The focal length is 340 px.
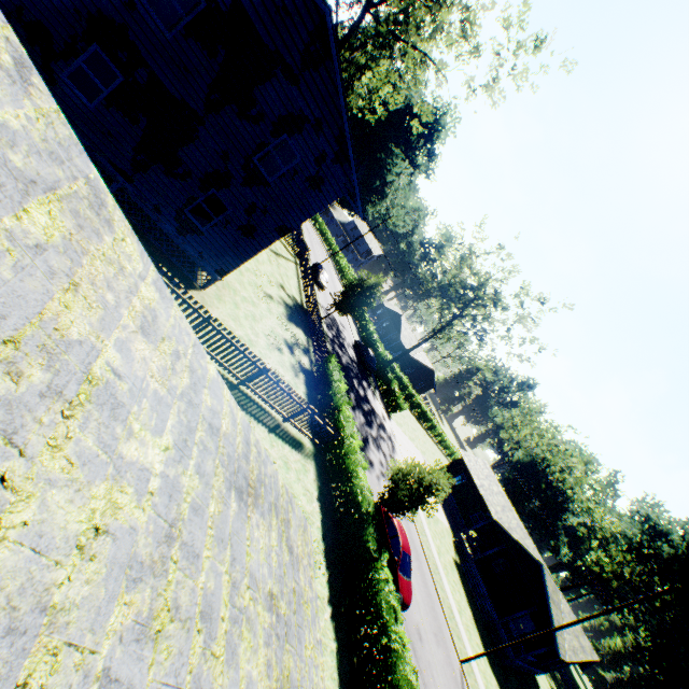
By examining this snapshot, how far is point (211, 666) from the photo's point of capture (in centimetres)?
210

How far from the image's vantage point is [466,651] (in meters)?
22.0

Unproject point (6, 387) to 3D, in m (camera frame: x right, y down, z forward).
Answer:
(-1.28, 0.16, 1.31)

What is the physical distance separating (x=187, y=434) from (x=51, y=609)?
1.34 meters

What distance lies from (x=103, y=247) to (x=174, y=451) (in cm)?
139

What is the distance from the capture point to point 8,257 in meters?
1.46

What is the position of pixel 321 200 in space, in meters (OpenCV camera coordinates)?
(-0.98, -6.08, 14.58)

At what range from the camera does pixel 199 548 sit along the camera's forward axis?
7.58 feet

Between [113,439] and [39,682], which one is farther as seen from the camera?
[113,439]

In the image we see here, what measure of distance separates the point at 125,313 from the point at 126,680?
1.84 metres

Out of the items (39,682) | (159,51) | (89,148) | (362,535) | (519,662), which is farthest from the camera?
(519,662)

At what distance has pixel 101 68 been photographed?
54.2 ft

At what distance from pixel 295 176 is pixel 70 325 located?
13857 millimetres

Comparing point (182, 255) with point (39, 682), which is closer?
point (39, 682)

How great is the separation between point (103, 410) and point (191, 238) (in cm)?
1467

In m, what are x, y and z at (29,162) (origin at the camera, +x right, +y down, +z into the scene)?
(-1.58, -0.92, 1.73)

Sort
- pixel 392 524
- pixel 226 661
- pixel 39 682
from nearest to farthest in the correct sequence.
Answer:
pixel 39 682
pixel 226 661
pixel 392 524

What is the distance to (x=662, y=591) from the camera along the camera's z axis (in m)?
18.0

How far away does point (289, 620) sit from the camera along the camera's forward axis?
3596 millimetres

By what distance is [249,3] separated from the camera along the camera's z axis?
1070cm

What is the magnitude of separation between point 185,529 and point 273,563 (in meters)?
1.80

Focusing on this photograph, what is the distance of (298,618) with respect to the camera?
392cm

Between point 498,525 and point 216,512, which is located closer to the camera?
point 216,512
